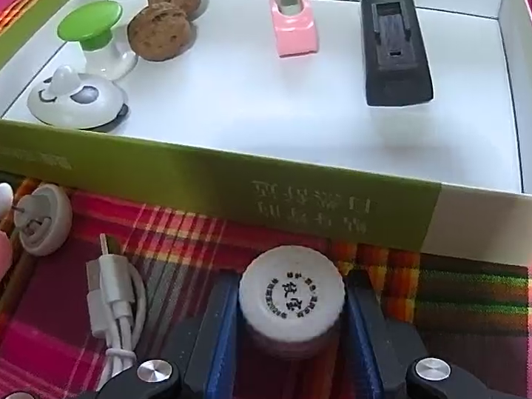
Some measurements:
Which half of the photo could be discarded by mistake without losing the black block near (394, 47), left or right?
[1] left
[2] right
1
Swinging the camera left or right: which one points it more away from the black block near (394, 47)?
[1] left
[2] right
1
